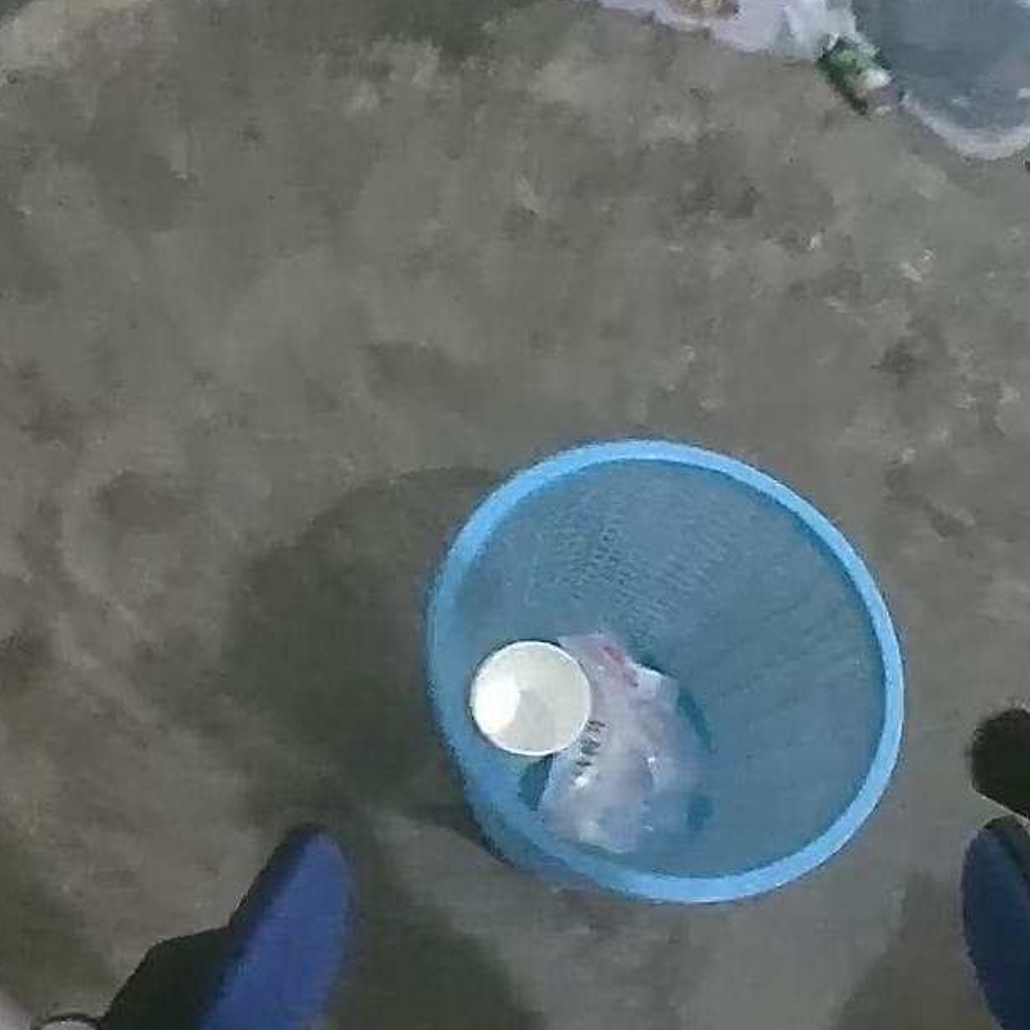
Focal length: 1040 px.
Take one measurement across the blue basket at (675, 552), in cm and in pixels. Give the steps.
Real size ≈ 24.8 cm
Edges: (427, 672), (902, 672)
Size in pixels = 902 − 427 = 475 px
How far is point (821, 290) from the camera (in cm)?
95.1
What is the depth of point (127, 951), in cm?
54.6
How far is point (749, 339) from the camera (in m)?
0.896
